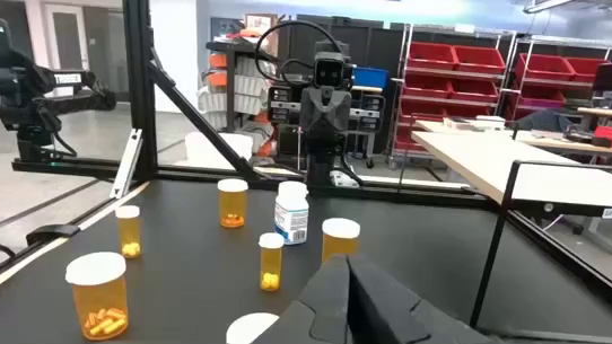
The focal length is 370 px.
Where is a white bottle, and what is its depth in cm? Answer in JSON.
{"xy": [290, 203], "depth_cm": 51.2}
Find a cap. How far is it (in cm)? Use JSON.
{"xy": [95, 268], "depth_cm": 31.6}
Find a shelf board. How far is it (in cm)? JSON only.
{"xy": [426, 71], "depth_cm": 421.7}
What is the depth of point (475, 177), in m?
0.398
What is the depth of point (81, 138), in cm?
391.4
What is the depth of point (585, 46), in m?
4.327
